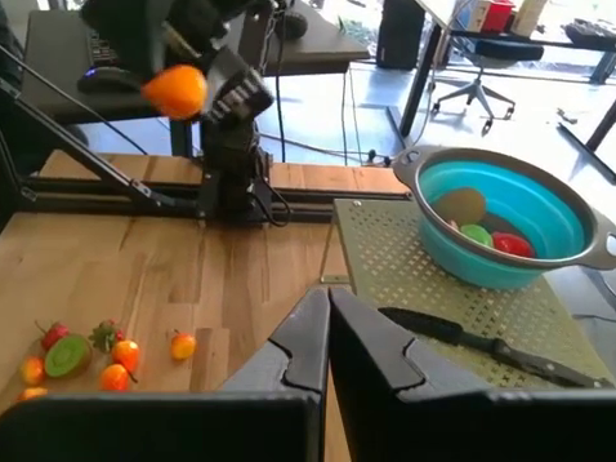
What width must the gripper clear to close on the orange fruit located at column 174, row 92 (metres)?
Answer: 0.033
What depth would a depth sensor at the camera report for the orange fruit located at column 174, row 92 (metres)?
Answer: 0.237
Quick one: depth of the blue plastic bowl (metres)?
Answer: 0.498
